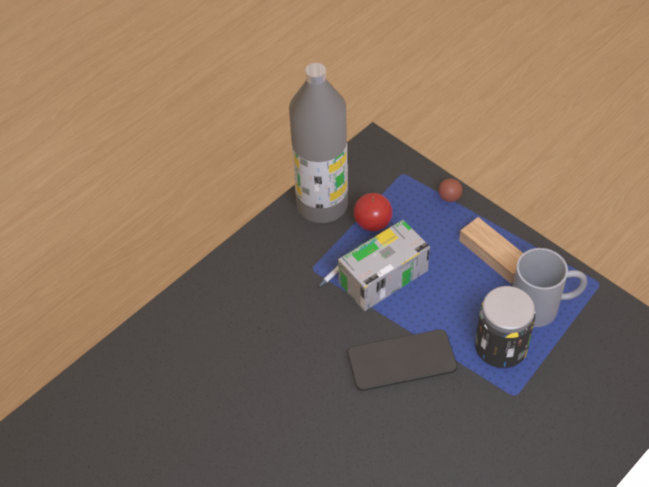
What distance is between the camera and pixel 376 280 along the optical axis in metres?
1.641

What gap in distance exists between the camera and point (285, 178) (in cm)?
293.6

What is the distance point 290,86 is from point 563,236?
920 millimetres

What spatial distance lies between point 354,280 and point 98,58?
6.091ft

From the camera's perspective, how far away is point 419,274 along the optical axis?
67.78 inches

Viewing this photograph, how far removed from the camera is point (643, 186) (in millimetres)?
2881

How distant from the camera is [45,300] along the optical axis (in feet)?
8.912

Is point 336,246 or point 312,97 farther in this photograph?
point 336,246

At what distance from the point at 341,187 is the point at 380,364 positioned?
0.308 m

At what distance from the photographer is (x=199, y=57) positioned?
3231mm

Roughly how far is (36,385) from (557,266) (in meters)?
1.440

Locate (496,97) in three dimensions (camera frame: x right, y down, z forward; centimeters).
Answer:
(49.6, -42.1, 309.3)

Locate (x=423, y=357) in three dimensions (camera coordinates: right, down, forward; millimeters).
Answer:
(150, 173, 1625)

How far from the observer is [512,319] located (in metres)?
1.537

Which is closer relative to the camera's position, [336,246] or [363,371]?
[363,371]

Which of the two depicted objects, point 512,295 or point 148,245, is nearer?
point 512,295

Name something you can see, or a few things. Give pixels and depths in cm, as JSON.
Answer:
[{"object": "block", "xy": [491, 247], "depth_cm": 172.0}, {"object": "bottle", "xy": [319, 148], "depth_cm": 164.6}]

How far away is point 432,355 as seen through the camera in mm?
1627
